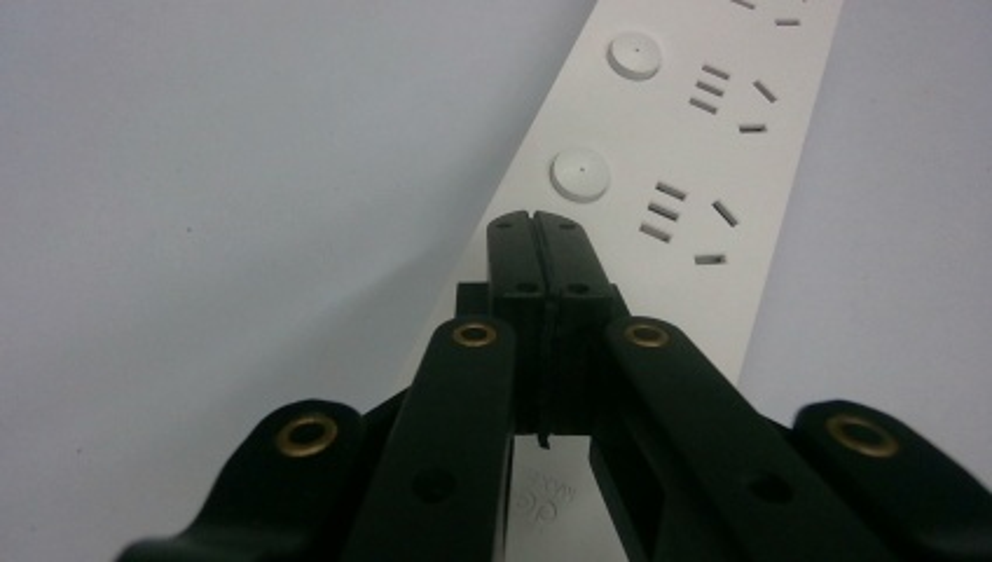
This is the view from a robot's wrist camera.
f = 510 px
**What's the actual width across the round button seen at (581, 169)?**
1.5 centimetres

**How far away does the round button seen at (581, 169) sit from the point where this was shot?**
12.8 centimetres

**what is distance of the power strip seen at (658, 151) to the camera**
13.3 centimetres

